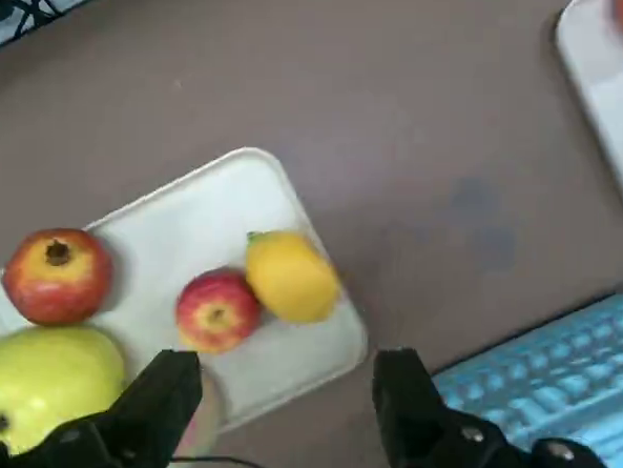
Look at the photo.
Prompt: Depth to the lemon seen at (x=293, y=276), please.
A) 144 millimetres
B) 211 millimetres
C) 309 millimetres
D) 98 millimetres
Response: C

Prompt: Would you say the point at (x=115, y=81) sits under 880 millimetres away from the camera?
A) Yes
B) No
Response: A

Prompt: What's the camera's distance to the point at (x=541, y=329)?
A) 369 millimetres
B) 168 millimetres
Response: A

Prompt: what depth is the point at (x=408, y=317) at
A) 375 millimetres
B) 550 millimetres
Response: A

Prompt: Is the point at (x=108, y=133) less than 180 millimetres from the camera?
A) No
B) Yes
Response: A

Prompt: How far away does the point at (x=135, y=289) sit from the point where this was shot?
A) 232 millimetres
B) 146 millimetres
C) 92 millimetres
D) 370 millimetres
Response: D

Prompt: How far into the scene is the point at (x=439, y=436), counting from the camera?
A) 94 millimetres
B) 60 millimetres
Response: A

